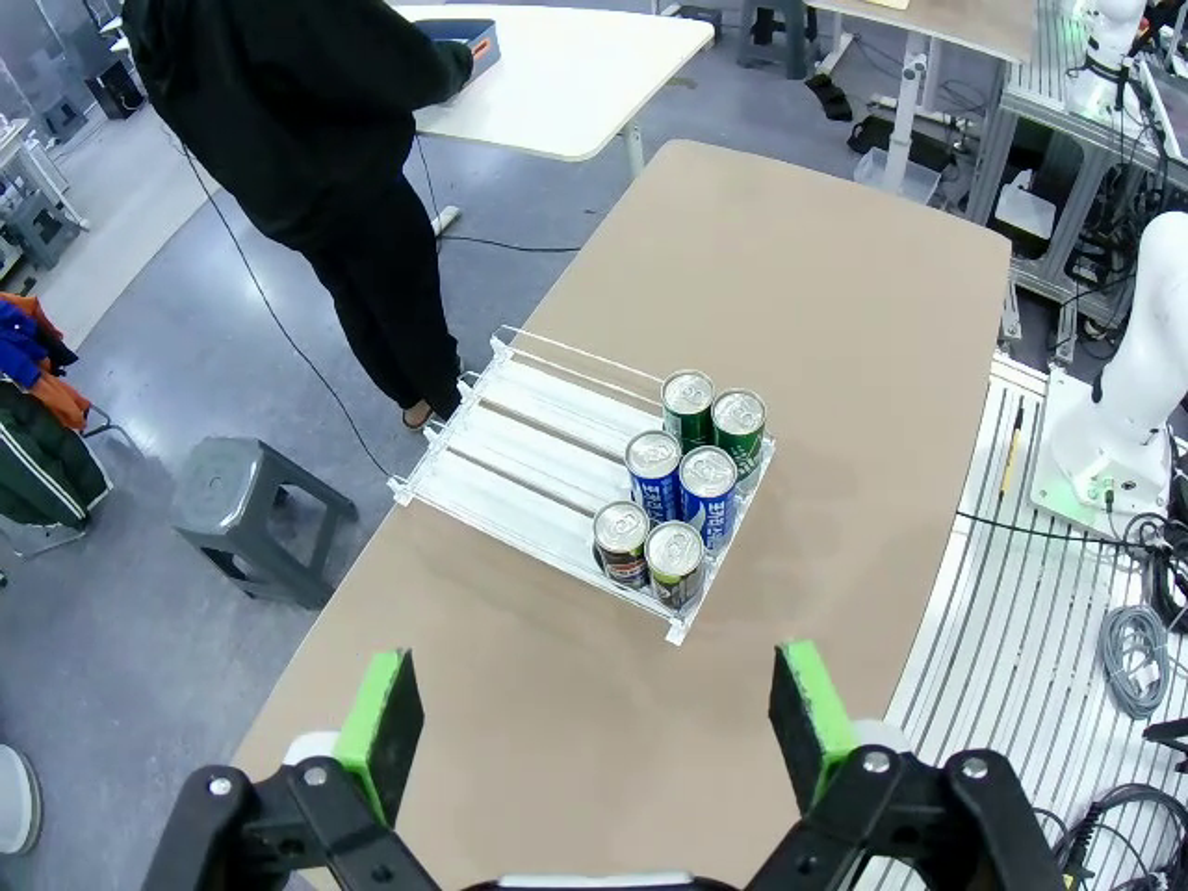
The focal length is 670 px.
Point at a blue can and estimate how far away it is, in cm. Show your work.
Pixel: (654, 453)
Edges: (632, 477), (678, 477)
Apparent size = 678 - 632 = 46 px
Physical size ≈ 4.2 cm
Depth = focal length × physical size / apparent size = 670 × 4.2 / 46 = 61.2 cm
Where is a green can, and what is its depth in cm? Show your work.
Pixel: (687, 394)
Edges: (663, 412), (710, 412)
Apparent size = 710 - 663 = 47 px
Physical size ≈ 4.4 cm
Depth = focal length × physical size / apparent size = 670 × 4.4 / 47 = 62.7 cm
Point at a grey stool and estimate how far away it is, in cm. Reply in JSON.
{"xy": [232, 477], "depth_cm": 142.7}
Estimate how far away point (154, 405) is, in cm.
218.2
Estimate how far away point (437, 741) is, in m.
0.635
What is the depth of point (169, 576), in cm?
179.6
